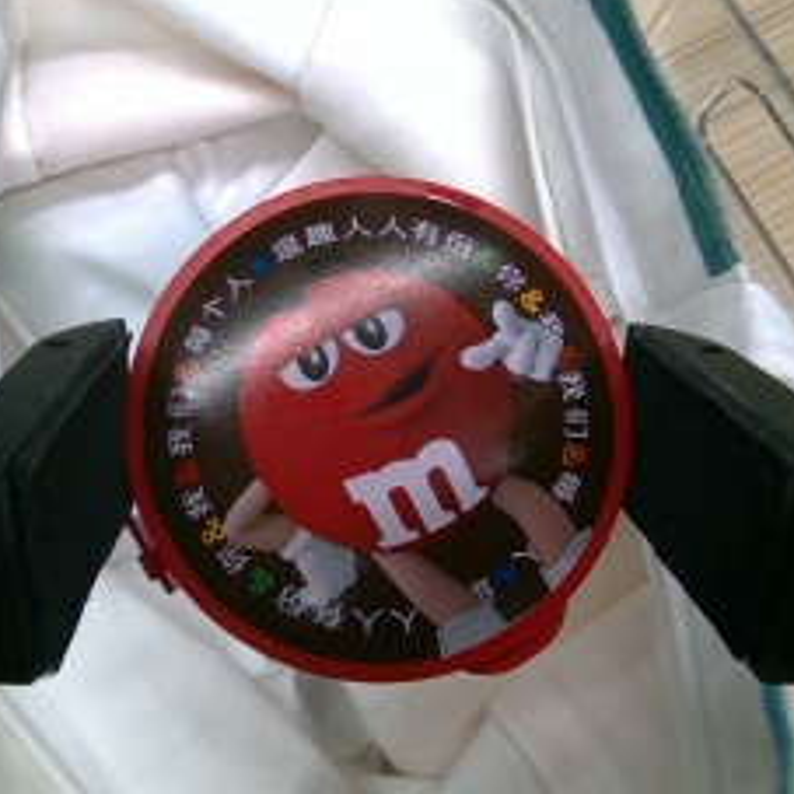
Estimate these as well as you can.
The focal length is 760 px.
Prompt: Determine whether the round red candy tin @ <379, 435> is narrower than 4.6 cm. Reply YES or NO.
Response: NO

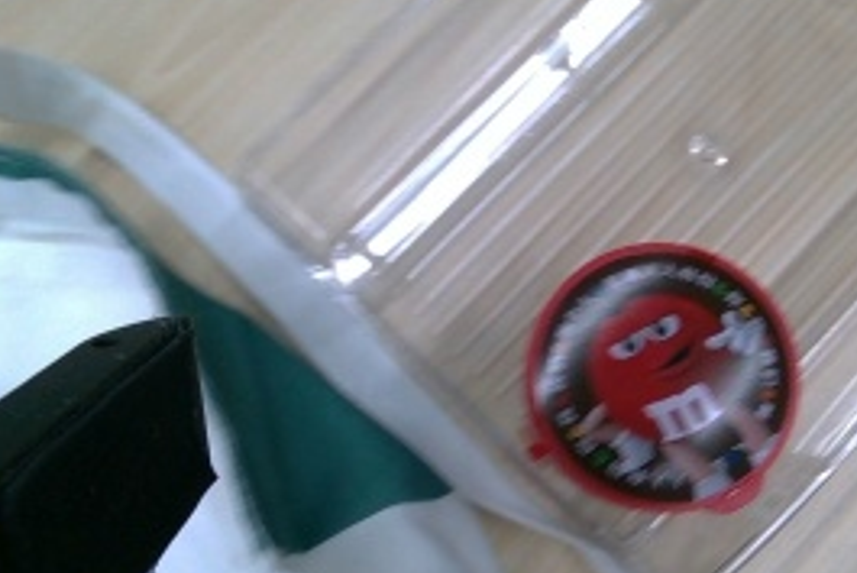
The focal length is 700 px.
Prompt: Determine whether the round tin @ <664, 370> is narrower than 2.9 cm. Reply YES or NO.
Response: NO

